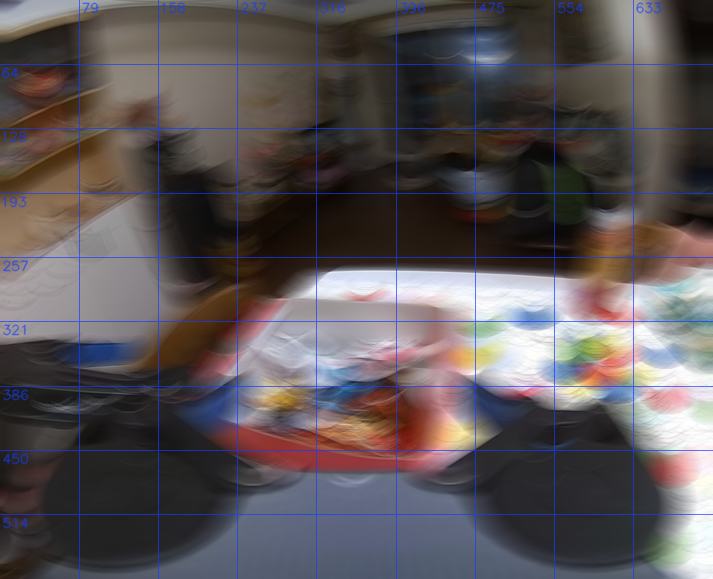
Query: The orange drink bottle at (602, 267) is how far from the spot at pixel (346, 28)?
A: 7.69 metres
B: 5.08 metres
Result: B
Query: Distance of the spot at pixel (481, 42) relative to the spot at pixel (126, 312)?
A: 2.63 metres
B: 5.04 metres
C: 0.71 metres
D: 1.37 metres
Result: B
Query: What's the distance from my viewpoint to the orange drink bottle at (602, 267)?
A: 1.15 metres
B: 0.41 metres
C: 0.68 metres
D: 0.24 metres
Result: B
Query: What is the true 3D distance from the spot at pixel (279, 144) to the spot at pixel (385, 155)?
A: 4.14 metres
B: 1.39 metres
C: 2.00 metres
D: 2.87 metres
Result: C
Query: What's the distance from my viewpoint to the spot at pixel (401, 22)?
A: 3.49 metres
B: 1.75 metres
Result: A
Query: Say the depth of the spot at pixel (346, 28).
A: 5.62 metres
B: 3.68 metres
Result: B
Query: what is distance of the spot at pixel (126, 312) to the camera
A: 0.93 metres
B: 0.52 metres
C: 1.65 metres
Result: C
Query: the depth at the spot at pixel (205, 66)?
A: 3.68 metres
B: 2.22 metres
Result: B
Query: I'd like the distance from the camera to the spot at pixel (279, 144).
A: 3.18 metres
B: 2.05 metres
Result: A
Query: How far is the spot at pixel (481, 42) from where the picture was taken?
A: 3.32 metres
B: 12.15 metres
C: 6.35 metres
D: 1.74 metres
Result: A
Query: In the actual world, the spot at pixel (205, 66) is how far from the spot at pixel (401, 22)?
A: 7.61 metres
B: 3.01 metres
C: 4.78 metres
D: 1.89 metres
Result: B
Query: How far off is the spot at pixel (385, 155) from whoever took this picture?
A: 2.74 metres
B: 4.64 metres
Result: B
